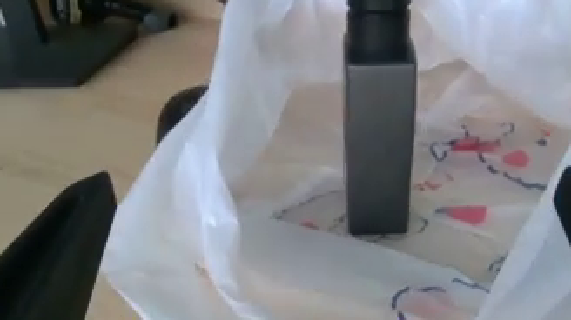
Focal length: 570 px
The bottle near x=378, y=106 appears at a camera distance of 28.3 centimeters.
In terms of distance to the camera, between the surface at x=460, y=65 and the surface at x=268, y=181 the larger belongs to the surface at x=460, y=65.
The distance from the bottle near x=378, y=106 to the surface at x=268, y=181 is 11.2 centimeters.
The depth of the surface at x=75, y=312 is 9.7 centimeters.
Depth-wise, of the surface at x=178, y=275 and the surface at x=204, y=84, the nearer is the surface at x=178, y=275.
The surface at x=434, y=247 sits 30.7 centimeters from the camera.
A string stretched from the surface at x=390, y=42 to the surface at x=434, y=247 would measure 11.2 centimeters.
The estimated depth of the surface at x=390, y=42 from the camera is 28.2 centimeters.
